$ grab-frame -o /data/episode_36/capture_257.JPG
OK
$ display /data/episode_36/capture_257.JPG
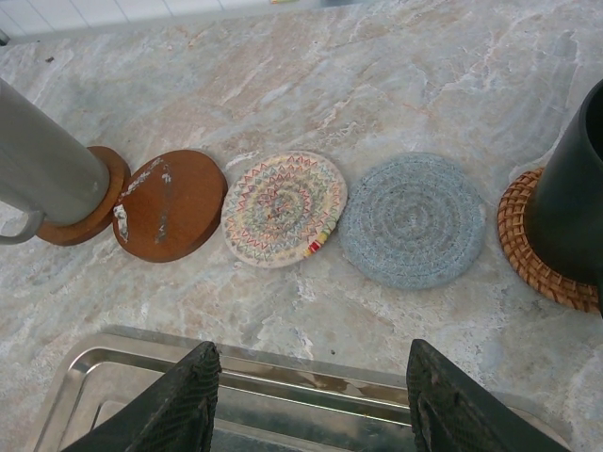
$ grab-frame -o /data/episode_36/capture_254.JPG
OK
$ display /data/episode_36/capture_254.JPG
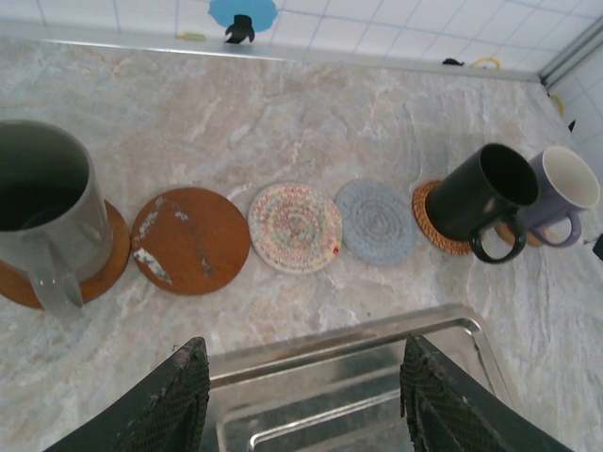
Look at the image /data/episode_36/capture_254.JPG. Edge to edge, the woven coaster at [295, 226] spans 10.1 cm.
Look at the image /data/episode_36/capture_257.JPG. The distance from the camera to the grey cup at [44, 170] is 29.1 cm.
